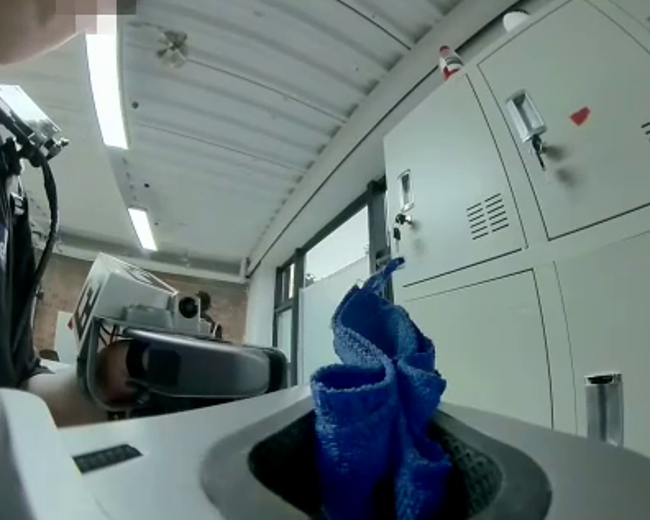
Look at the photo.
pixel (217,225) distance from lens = 3.30 m
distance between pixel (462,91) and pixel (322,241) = 2.57 m
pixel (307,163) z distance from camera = 2.22 m
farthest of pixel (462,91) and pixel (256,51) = Pixel (256,51)
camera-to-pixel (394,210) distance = 0.56 m
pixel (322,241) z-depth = 2.96 m
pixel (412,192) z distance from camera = 0.51 m
